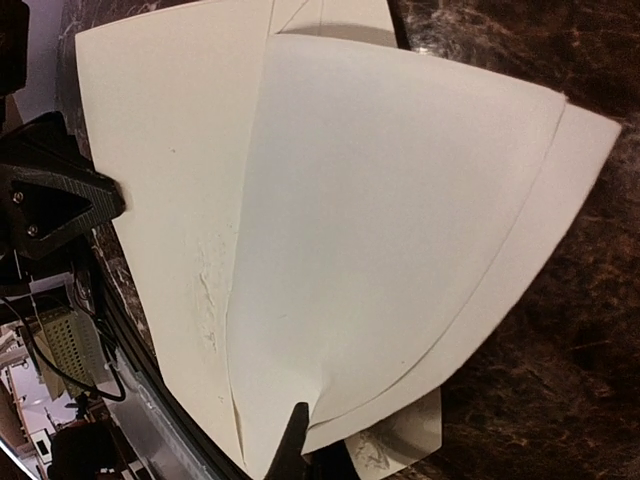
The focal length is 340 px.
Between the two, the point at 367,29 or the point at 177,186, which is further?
the point at 177,186

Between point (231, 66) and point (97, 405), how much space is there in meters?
3.69

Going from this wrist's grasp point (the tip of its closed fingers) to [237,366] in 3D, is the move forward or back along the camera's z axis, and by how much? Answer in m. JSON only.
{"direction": "forward", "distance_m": 0.040}

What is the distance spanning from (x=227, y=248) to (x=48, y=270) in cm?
33.5

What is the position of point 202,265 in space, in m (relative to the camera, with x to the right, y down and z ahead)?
(-0.043, 0.010, 0.131)

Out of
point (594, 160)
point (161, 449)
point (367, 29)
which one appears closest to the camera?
point (594, 160)

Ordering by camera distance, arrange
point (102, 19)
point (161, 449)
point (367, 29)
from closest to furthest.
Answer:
1. point (367, 29)
2. point (102, 19)
3. point (161, 449)

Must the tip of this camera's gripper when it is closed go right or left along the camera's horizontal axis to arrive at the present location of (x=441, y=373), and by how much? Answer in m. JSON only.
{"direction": "right", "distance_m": 0.031}

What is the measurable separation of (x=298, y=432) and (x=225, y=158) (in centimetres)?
8.3

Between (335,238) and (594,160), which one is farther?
(335,238)

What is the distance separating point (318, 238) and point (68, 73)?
0.38 metres

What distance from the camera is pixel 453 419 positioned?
7.3 centimetres

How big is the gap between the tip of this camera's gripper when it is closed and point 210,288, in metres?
0.07

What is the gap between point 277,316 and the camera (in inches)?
4.22

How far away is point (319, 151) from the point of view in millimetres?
80

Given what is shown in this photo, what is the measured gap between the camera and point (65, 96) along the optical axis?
29.8cm

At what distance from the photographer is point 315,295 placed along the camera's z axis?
0.09m

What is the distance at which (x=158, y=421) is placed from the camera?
264mm

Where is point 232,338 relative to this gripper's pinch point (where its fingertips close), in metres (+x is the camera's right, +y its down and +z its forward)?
(-0.031, -0.013, 0.037)

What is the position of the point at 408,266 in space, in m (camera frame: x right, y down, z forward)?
(0.021, 0.006, 0.072)

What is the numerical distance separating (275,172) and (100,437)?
9.366 ft

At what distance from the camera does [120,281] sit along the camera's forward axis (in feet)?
0.78

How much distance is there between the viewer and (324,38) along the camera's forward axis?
0.237 feet

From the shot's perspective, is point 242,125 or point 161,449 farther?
point 161,449

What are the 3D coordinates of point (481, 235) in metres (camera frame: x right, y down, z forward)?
(0.032, -0.001, 0.060)

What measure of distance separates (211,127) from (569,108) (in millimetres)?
100

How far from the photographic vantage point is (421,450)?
3.22 inches
